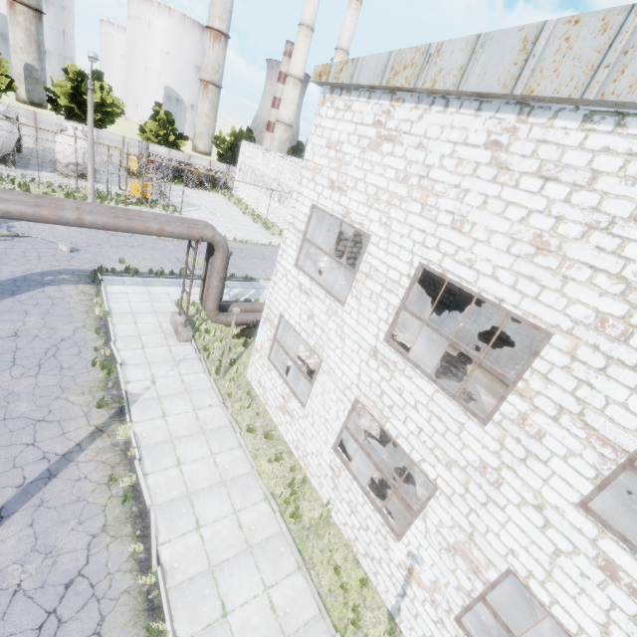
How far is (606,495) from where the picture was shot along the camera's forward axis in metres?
7.11

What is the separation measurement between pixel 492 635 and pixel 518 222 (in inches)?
388

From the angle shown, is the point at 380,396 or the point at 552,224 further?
the point at 380,396

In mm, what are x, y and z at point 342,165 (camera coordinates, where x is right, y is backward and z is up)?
(674, -8805, 4223)

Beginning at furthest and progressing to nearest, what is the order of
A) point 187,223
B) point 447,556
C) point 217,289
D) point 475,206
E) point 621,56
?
point 217,289
point 187,223
point 447,556
point 475,206
point 621,56

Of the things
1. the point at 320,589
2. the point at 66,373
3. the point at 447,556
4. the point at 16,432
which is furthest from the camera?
the point at 66,373

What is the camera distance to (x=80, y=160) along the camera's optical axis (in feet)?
97.1

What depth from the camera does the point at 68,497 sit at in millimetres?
8016

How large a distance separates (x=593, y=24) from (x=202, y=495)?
12428mm

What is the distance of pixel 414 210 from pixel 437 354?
218 inches

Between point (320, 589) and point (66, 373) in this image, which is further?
point (66, 373)

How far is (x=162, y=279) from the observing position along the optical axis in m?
19.4

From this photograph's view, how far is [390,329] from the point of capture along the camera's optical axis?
7746mm

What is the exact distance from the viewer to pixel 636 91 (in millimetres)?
4082

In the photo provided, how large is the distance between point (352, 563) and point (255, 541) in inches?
108

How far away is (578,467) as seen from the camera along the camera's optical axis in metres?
4.92

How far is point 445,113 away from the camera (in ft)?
21.1

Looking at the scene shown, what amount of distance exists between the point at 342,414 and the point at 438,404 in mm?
3158

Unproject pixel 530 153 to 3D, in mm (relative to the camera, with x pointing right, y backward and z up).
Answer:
(3521, -5277, 2729)

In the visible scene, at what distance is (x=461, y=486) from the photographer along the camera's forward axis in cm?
642

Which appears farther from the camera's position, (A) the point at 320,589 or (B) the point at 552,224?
(A) the point at 320,589

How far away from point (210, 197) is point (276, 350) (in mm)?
37236

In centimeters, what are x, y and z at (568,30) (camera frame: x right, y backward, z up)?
(361, -460, 416)
